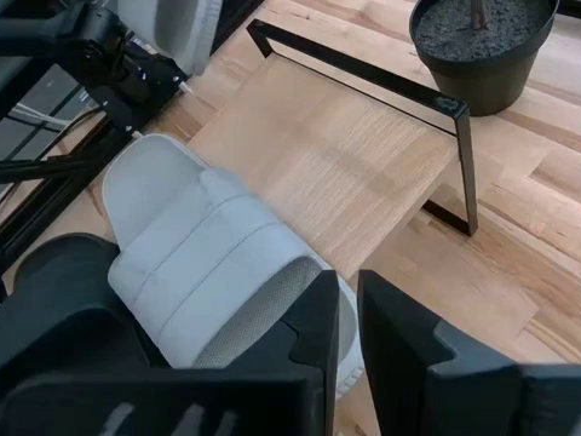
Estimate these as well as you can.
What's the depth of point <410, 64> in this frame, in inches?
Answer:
around 18 in
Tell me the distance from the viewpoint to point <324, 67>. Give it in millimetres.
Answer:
around 302 mm
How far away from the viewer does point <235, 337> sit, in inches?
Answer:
around 8 in
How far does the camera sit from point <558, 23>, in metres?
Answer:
around 0.40 m
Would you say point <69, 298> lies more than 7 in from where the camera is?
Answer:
yes
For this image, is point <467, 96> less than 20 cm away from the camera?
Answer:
no
